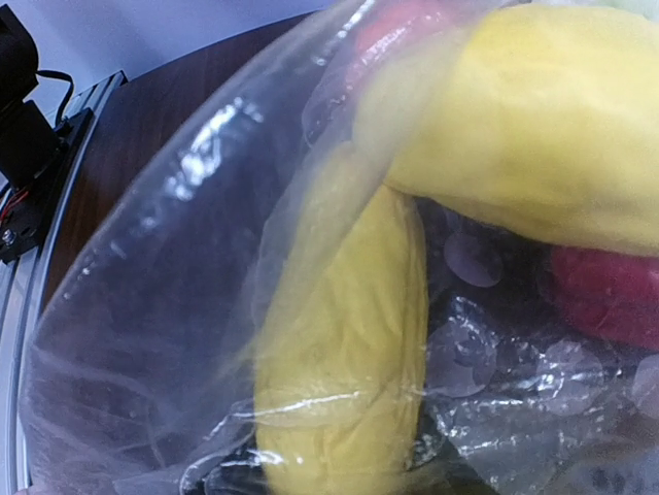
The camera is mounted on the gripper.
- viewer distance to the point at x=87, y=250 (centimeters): 16.9
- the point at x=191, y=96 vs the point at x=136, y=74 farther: point at x=136, y=74
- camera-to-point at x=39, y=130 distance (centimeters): 20.7
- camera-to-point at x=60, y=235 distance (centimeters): 18.7
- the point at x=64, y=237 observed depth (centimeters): 18.4
